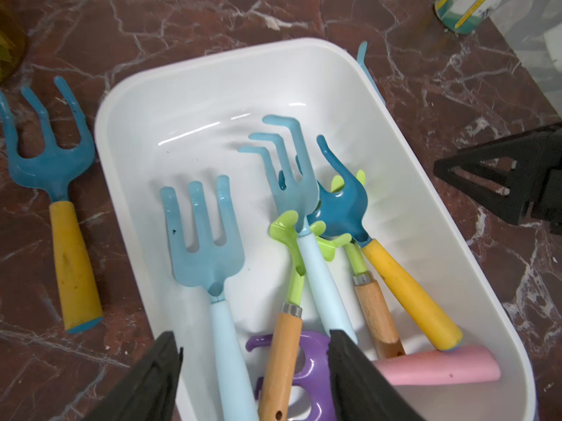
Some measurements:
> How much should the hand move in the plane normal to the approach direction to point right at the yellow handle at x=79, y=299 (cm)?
left 13.4, down 5.2
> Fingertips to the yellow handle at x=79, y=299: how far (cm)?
16.0
